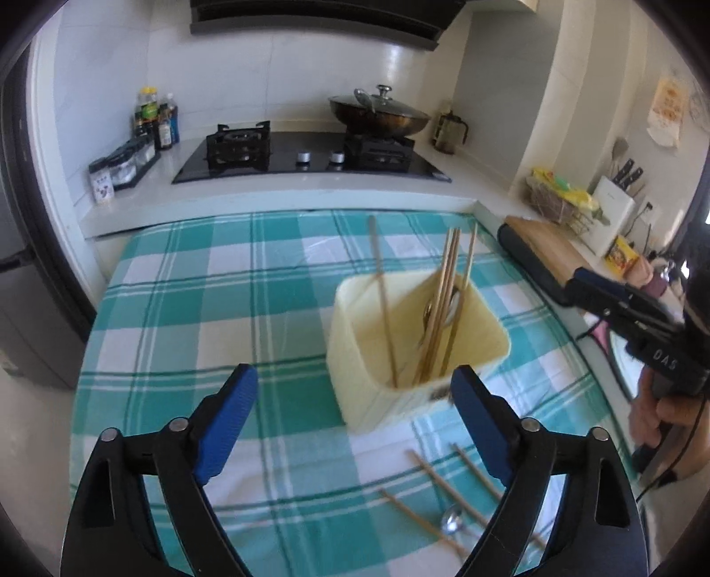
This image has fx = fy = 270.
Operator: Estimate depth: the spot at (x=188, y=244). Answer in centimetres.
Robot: 45.5 cm
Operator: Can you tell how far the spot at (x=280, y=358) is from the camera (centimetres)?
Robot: 33.6 cm
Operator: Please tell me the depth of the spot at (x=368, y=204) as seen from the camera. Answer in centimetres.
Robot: 60.7 cm
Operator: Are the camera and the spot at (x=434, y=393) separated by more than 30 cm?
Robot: no
